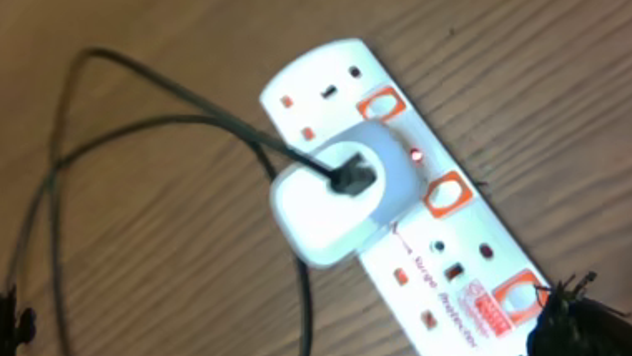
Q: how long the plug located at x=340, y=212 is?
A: Roughly 68mm
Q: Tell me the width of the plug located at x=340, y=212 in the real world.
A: Roughly 48mm
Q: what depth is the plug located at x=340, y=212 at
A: Roughly 239mm
